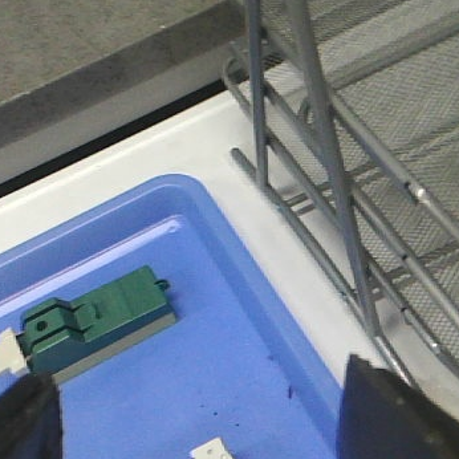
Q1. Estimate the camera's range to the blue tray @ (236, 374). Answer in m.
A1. approximately 0.465 m

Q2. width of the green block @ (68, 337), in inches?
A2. approximately 1.9 in

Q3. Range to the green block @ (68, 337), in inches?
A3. approximately 18.1 in

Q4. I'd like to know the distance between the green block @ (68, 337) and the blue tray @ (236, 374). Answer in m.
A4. approximately 0.123 m

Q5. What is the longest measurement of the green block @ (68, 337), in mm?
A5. approximately 114 mm

